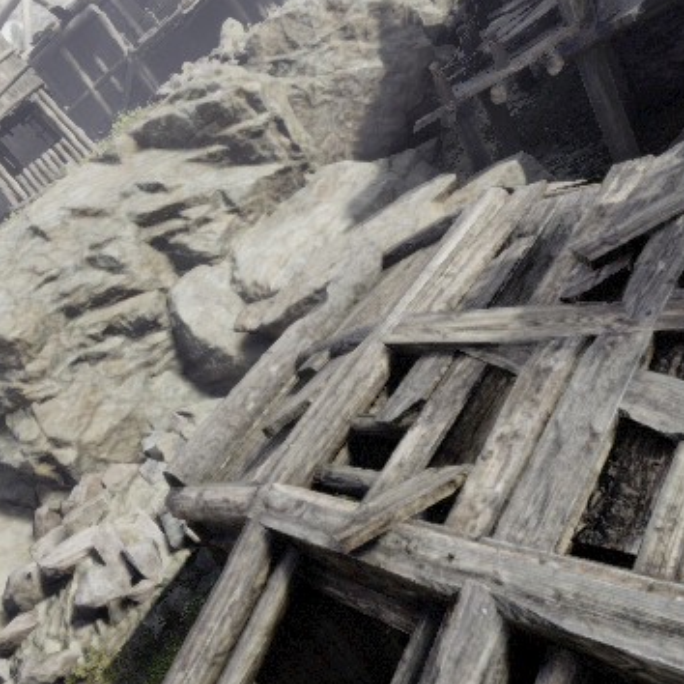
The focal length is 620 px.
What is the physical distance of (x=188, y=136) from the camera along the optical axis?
55.9 ft

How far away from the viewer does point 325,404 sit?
581 cm

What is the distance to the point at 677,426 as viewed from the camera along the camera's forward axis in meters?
3.61

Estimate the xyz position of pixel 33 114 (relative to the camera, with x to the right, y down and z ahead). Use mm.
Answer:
(-12217, -8966, 23457)

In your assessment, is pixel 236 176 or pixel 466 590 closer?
pixel 466 590

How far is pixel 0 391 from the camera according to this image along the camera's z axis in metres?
13.7

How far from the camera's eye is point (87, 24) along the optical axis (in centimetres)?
2505

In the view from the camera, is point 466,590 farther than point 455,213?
No

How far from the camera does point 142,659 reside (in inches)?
359

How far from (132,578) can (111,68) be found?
2280cm

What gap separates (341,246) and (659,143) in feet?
20.3

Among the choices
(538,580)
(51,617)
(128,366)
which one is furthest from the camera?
(128,366)

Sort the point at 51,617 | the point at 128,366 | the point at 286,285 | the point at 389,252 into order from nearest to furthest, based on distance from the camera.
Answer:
the point at 389,252 → the point at 51,617 → the point at 286,285 → the point at 128,366

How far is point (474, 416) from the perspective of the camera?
478 cm

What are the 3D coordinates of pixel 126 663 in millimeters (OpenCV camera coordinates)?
(-3532, 5252, 9633)

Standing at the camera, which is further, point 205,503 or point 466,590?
point 205,503

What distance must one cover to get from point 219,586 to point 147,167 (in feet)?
46.0

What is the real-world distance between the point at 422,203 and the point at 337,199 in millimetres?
4941

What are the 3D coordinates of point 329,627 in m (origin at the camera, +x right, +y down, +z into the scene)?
(-0.13, 2.53, 5.44)

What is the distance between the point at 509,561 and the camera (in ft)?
11.3

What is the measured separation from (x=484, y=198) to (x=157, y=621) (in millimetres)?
8307

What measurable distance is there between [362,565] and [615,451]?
5.66 ft

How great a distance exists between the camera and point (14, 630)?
1084 cm
